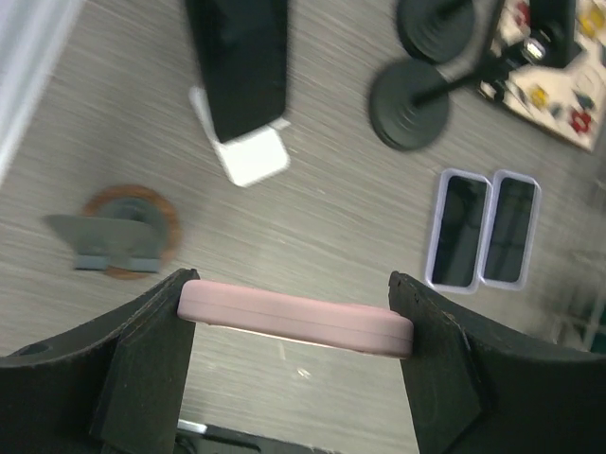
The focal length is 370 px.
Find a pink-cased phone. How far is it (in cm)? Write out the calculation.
Pixel: (369, 330)
Endpoints: (180, 298), (412, 337)
Apparent size = √((412 − 180)² + (337 − 298)²) = 235 px
Physical size ≈ 7.3 cm
Distance from the camera = focal length × physical size ÷ apparent size = 370 × 7.3 ÷ 235 = 11.5 cm
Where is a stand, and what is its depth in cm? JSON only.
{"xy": [434, 27], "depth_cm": 44.0}
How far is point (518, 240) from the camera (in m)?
0.505
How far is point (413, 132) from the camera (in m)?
0.442
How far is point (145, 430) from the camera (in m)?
0.091
